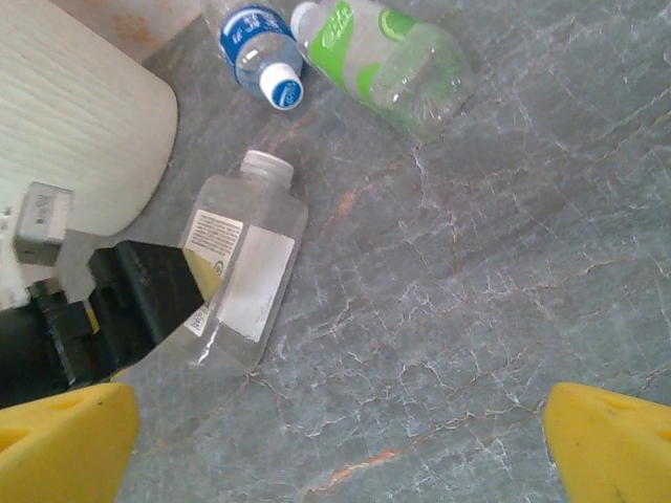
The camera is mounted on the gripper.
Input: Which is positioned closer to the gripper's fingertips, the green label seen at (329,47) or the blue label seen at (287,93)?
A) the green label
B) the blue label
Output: A
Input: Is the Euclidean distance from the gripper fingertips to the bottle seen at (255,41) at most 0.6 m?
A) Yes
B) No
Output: A
